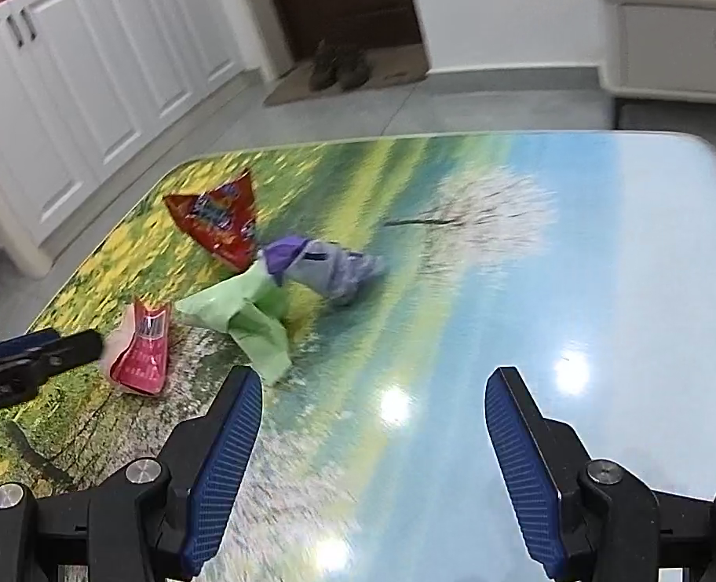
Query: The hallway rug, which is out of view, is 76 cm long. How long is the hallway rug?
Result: 76 cm
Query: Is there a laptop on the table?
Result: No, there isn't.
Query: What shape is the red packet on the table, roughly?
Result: Roughly a triangle
Query: Report the depth value at pixel (3,182). (in inches) Format: JSON
Result: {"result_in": 51.9}
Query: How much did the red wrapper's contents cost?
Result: The photo doesn't show the price, so I can't tell.
Query: Which sits further from the lens, the pink carton at pixel (143,354) or pixel (263,516)? Format: JSON
Result: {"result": "pink carton at pixel (143,354)"}
